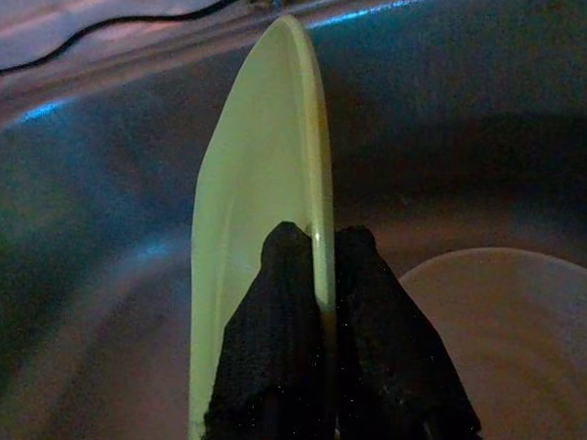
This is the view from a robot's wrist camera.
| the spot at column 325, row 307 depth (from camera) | 7.1 cm. |
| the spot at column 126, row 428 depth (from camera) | 27.6 cm. |
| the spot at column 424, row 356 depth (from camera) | 6.1 cm. |
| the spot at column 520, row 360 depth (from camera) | 24.3 cm. |
